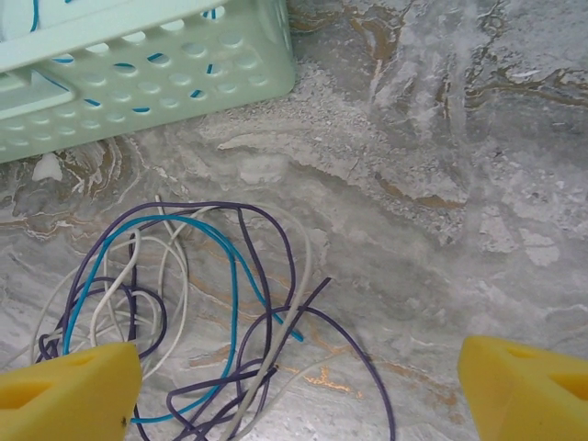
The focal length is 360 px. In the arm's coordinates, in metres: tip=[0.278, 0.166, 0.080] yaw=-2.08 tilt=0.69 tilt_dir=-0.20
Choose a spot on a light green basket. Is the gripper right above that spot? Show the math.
Light green basket: pixel (131, 64)
Spot straight below the gripper: (337, 332)
Gap right in the image: about -0.062 m
Gap up in the image: about 0.101 m
Image right, in the arm's axes = (cos(yaw), sin(yaw)) = (cos(-2.08), sin(-2.08)) = (-0.487, -0.873)
Image up, in the arm's axes = (-sin(yaw), cos(yaw)) = (0.873, -0.487)
Move = gap right * image right + gap up * image up = -0.062 * (-0.487, -0.873) + 0.101 * (0.873, -0.487) = (0.118, 0.005) m
Goal = tip + move = (0.278, 0.166) + (0.118, 0.005) = (0.396, 0.171) m
Length of the move = sqrt(0.118^2 + 0.005^2) = 0.118 m
Lined up (within 0.02 m)? 0.118 >= 0.02, so no
